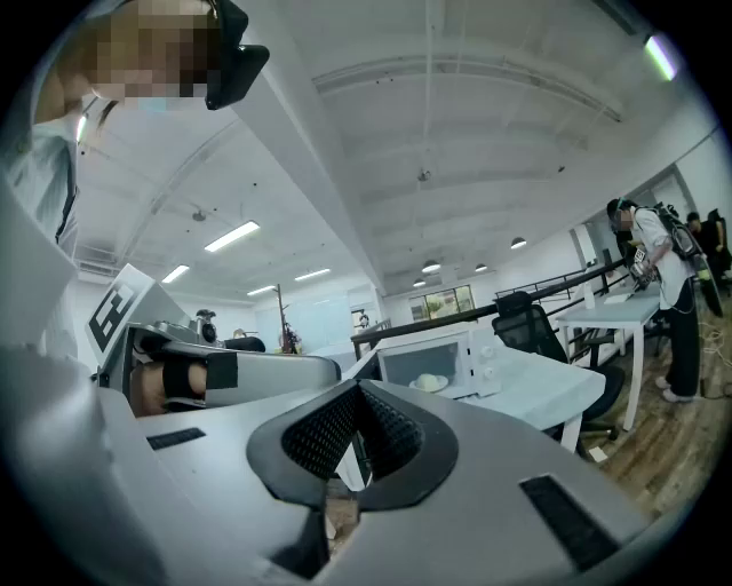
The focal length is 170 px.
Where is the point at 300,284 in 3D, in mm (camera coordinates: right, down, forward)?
(-2321, -355, 6147)

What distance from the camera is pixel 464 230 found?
4932 mm

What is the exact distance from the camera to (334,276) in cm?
619.0

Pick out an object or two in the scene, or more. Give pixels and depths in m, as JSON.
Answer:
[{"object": "plated food", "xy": [430, 382], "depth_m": 0.625}]

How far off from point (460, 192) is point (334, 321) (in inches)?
205.18

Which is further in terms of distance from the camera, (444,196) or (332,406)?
(444,196)

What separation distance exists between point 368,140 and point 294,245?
3317 millimetres

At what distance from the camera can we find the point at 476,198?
11.815 ft

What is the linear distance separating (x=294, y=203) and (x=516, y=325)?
153.12 inches

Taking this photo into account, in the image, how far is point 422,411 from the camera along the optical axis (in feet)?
0.221

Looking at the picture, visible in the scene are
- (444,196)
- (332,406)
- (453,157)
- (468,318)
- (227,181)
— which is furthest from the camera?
(444,196)

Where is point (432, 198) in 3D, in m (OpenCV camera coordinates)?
(1.611, -2.210, 3.544)

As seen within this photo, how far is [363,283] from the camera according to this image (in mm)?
6045

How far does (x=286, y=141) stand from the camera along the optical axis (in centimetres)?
76.4

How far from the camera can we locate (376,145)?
7.210ft

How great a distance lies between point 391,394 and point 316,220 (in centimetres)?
431.9

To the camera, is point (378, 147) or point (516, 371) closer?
point (516, 371)

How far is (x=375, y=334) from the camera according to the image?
1.410m
